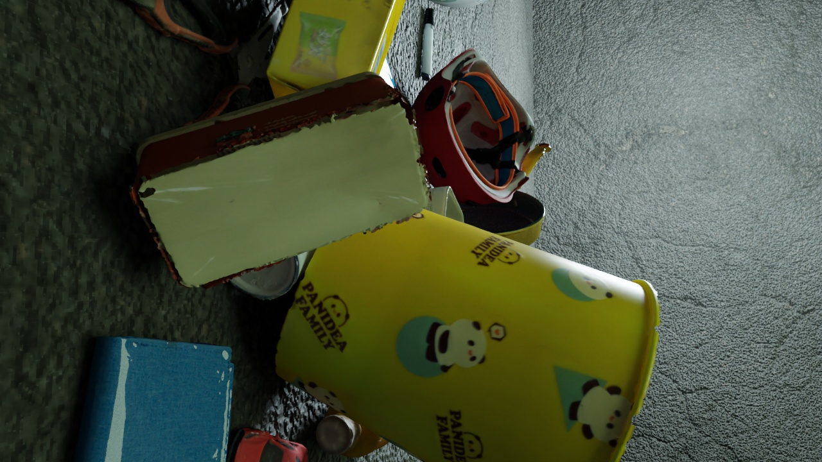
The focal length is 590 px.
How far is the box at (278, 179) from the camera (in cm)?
36.9
